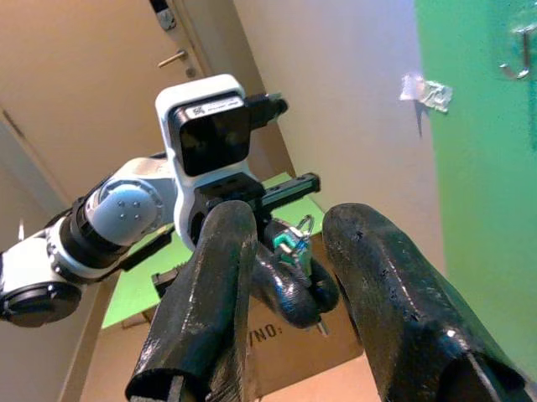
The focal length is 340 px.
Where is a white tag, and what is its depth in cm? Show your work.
Location: (216, 106)
Endpoints: (186, 114), (242, 100)
Apparent span = √((242 − 186)² + (114 − 100)²) = 58 px
Physical span ≈ 3.0 cm
Distance from the camera = focal length × physical span / apparent span = 340 × 3.0 / 58 = 17.6 cm
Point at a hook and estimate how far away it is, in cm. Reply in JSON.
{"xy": [526, 31], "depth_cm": 19.5}
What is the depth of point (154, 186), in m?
0.264
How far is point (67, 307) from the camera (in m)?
0.292
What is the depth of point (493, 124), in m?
0.243
